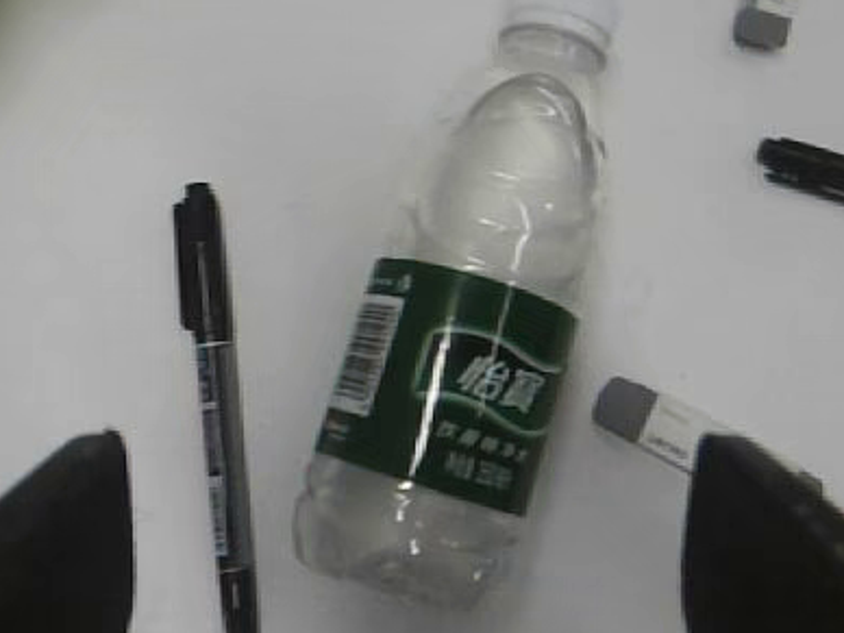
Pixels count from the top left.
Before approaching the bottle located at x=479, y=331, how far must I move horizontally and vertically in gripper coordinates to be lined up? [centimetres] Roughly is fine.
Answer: 2 cm right, 4 cm down
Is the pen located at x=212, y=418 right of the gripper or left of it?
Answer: left
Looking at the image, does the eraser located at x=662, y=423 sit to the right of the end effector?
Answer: yes
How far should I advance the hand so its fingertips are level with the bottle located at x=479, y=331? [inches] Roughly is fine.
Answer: 5 in
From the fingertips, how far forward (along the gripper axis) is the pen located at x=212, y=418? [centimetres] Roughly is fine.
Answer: 17 cm
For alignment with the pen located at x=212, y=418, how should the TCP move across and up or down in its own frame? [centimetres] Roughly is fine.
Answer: 5 cm left, 9 cm down
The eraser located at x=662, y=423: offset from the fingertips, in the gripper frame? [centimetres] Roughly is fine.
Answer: 8 cm right, 9 cm down, 17 cm forward
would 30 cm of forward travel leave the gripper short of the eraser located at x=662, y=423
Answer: no
